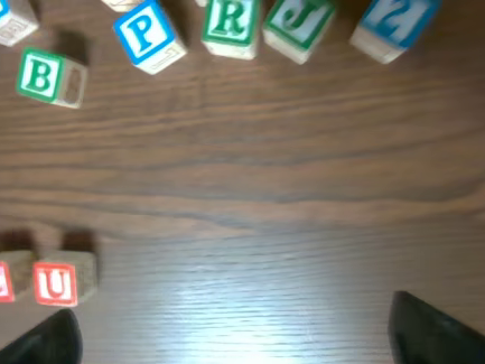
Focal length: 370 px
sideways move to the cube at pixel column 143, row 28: 4.9 centimeters left.
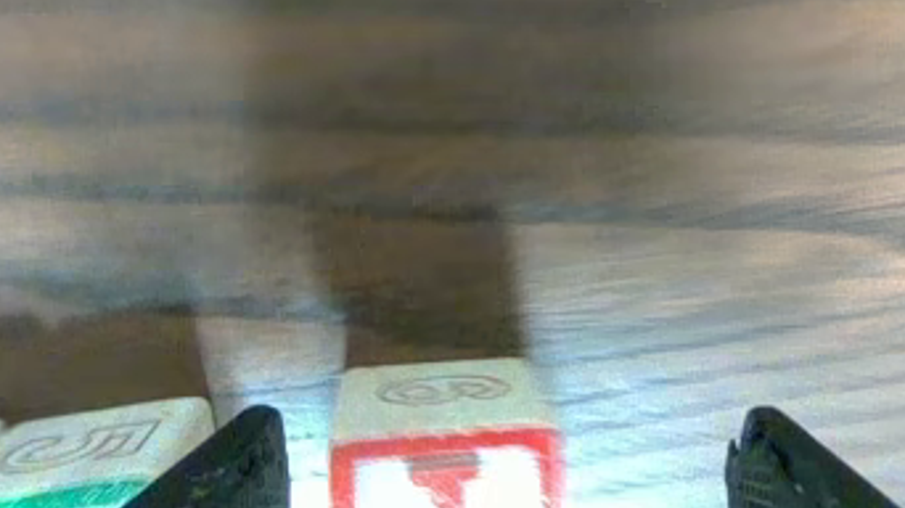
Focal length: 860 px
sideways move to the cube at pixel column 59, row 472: 5.2 centimeters left.
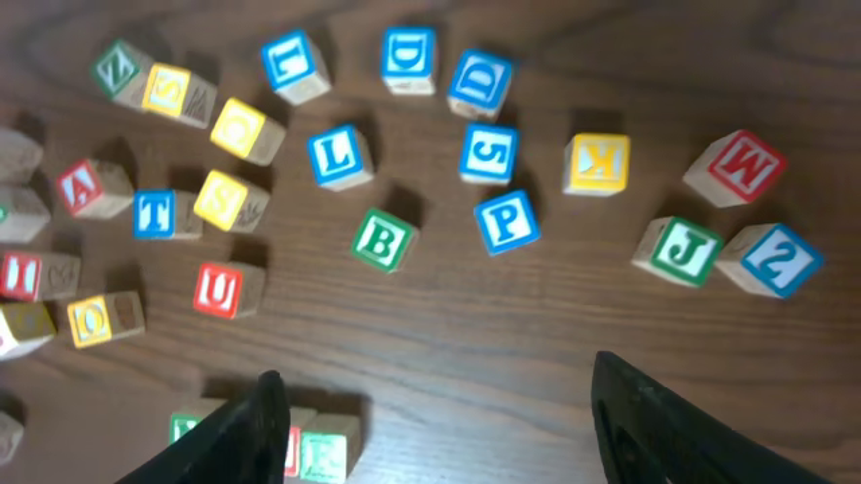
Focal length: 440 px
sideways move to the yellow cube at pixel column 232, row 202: 12.6 centimeters left.
